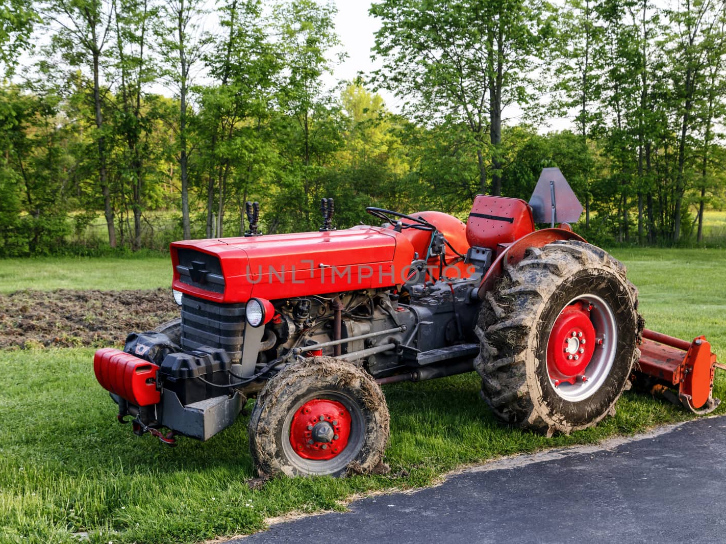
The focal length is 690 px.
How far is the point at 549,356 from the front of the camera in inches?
189

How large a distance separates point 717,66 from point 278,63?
51.5ft

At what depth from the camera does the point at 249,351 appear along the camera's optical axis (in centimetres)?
419

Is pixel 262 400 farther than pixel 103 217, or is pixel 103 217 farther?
pixel 103 217

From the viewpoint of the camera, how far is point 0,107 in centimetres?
2029

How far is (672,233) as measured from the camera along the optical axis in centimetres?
2604

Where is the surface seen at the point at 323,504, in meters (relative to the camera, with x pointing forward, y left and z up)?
(3.60, 0.21, -1.22)

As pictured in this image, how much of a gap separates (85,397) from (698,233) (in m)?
24.8

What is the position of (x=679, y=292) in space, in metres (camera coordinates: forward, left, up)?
(12.61, -5.80, -0.38)

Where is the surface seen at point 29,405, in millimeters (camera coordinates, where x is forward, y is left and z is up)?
(5487, 2658, -1066)

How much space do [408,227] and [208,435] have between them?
2.52 metres

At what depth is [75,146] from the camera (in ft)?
72.1

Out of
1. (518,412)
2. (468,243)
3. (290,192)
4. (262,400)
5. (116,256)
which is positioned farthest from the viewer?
(290,192)

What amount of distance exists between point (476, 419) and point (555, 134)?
21.3 metres

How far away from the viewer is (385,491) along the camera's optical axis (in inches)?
151

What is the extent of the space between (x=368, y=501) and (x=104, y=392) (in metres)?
3.14

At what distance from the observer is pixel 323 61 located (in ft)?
81.7

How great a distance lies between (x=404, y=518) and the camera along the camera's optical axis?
3.49 metres

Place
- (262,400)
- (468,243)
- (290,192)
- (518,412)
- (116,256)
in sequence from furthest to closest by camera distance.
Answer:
1. (290,192)
2. (116,256)
3. (468,243)
4. (518,412)
5. (262,400)

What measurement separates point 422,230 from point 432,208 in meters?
18.3

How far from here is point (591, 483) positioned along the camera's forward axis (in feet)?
13.0

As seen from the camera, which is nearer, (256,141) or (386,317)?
(386,317)

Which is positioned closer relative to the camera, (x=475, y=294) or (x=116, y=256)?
(x=475, y=294)
